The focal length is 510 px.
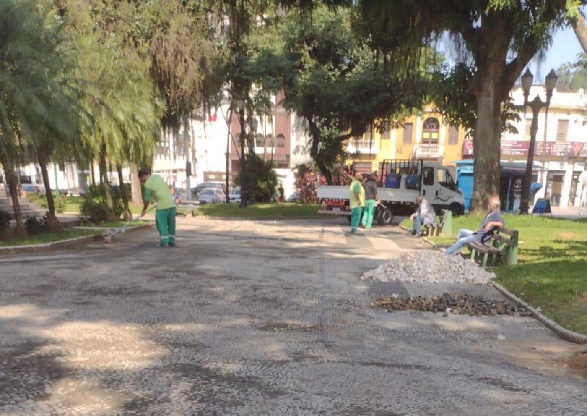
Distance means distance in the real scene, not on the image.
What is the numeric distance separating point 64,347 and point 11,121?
7.45 m

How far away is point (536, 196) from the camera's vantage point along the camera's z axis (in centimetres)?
4472

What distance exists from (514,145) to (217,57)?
99.5 feet

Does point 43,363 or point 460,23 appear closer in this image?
point 43,363

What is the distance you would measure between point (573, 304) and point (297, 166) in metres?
32.6

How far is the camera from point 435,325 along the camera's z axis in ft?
19.4

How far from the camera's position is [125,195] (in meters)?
18.7

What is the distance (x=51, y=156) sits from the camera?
13.2m

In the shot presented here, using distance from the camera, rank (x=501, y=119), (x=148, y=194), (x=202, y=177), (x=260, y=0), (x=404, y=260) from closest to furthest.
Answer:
1. (x=404, y=260)
2. (x=148, y=194)
3. (x=260, y=0)
4. (x=501, y=119)
5. (x=202, y=177)

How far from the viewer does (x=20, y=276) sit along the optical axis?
7613 mm

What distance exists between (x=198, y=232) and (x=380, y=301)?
9.68 meters

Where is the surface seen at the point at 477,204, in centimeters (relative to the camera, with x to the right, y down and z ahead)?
(630, -13, 1745)

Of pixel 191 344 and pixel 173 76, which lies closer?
pixel 191 344

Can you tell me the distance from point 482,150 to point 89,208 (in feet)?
42.8

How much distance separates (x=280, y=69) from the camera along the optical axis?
75.3 feet

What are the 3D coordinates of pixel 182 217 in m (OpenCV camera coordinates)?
(-4.68, 0.40, 21.39)

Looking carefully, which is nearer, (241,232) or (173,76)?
(241,232)

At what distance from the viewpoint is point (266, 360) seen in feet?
14.9

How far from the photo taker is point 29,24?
401 inches

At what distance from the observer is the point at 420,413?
11.6ft

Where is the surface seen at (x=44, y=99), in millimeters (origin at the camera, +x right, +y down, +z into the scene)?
(-5008, -2177, 10250)

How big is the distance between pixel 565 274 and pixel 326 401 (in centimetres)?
592

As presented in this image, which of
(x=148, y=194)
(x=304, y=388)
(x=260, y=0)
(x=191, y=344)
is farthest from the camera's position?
(x=260, y=0)
